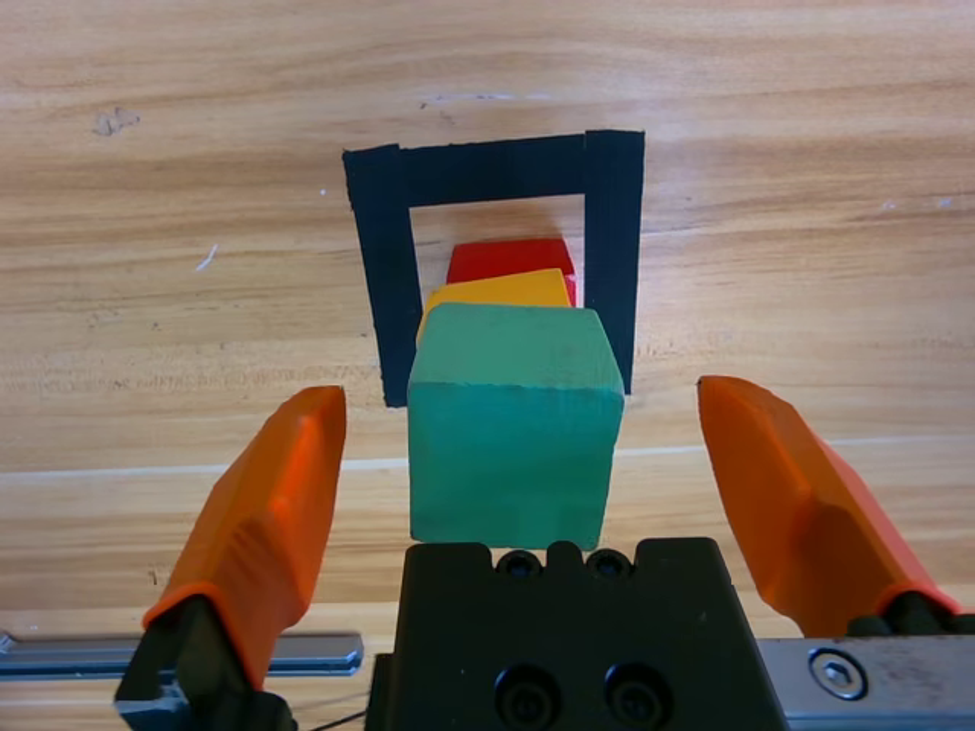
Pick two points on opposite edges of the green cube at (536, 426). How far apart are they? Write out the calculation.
True size ≈ 3.9 cm
Edges: (409, 422), (617, 430)
Size in pixels = √((617 - 409)² + (430 - 422)²) = 208 px
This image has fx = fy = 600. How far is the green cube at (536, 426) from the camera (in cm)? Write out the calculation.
Depth = focal length · true size / size in pixels = 600 · 3.9 / 208 = 11.2 cm
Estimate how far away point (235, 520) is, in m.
0.090
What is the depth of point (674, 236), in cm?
21.6
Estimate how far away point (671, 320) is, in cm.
23.1
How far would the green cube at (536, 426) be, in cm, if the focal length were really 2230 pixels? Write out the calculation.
Depth = focal length · true size / size in pixels = 2230 · 3.9 / 208 = 41.8 cm
